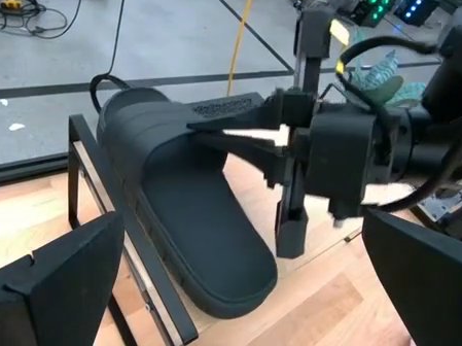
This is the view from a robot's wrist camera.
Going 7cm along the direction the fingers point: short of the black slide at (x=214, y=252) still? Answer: Yes.
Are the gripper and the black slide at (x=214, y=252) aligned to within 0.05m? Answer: No.
